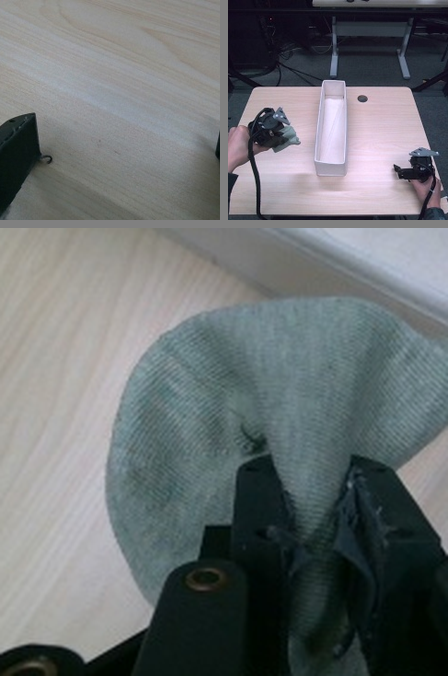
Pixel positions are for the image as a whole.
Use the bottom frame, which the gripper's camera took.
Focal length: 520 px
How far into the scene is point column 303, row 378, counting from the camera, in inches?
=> Point column 303, row 378 sits about 4 in away.
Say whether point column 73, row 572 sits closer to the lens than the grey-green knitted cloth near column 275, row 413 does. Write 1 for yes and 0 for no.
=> 0
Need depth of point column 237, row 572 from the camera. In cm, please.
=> Close to 7 cm.
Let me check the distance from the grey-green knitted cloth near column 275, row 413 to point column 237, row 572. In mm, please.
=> Approximately 38 mm.
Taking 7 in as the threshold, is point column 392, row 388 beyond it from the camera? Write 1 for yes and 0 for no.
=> 0
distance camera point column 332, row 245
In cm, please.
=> Looks like 20 cm.
